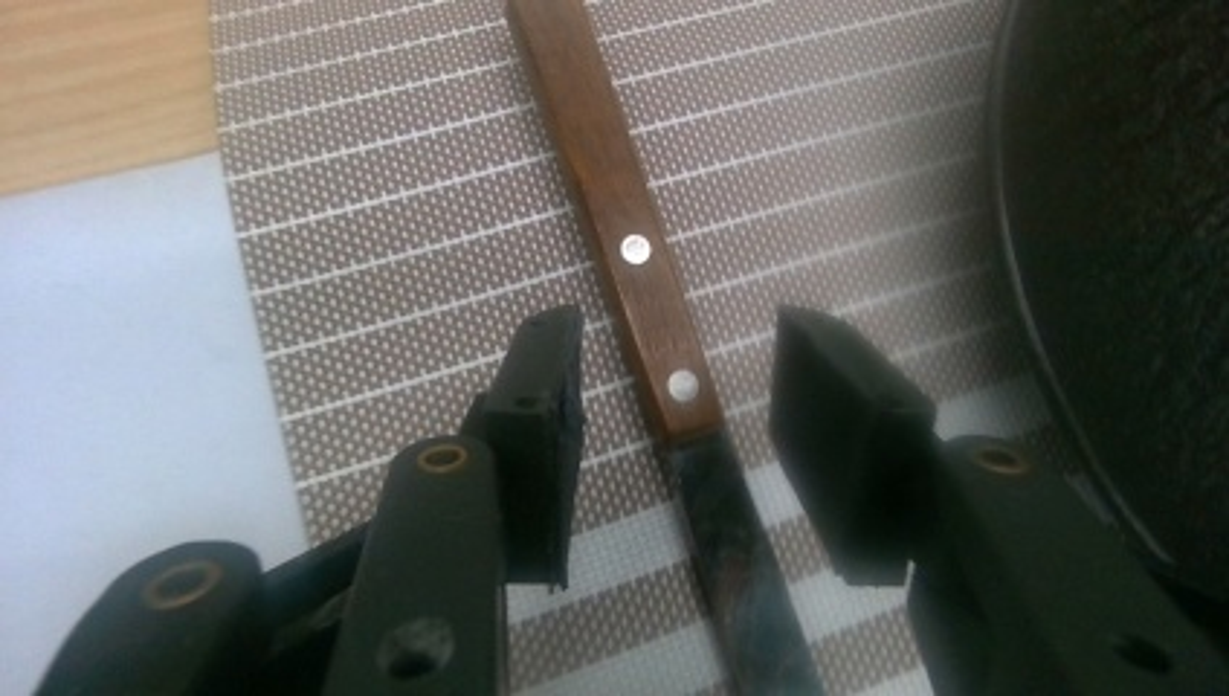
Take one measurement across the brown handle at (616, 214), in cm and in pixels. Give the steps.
Real size ≈ 1.4 cm
Endpoints: (584, 226), (652, 202)
Apparent size = √((652 − 584)² + (226 − 202)²) = 72 px
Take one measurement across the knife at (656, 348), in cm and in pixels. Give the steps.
Real size ≈ 1.3 cm
Endpoints: (630, 358), (693, 336)
Apparent size = √((693 − 630)² + (358 − 336)²) = 67 px
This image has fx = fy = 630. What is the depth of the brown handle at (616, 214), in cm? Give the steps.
Depth = focal length × real size ÷ apparent size = 630 × 1.4 ÷ 72 = 12.2 cm
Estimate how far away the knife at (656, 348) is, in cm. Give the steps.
Depth = focal length × real size ÷ apparent size = 630 × 1.3 ÷ 67 = 12.2 cm
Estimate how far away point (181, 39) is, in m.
0.141
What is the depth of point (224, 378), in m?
0.120
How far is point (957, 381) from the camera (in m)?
0.132
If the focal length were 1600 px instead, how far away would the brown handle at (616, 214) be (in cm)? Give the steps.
Depth = focal length × real size ÷ apparent size = 1600 × 1.4 ÷ 72 = 31.1 cm
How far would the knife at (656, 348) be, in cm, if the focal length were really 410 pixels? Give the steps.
Depth = focal length × real size ÷ apparent size = 410 × 1.3 ÷ 67 = 8.0 cm
